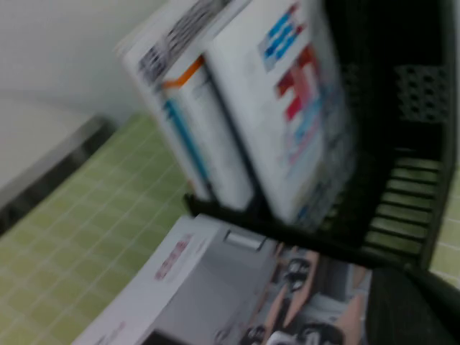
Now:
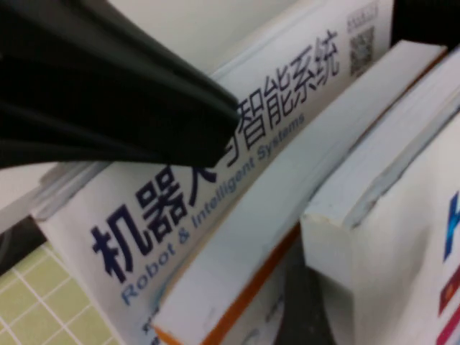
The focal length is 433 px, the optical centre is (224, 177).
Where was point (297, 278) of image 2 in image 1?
on the gripper
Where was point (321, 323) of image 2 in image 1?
on the gripper
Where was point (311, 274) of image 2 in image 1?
on the gripper
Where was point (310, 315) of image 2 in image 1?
on the gripper
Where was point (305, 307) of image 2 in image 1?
on the gripper
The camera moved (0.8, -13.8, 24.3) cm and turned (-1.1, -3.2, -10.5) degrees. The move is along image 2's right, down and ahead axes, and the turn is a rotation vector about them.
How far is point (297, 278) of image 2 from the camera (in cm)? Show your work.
Same point in image 1: it moves with the camera, so can't triangulate
Depth: about 10.3 cm
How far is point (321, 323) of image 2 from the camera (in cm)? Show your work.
Same point in image 1: it moves with the camera, so can't triangulate
Depth: about 8.4 cm
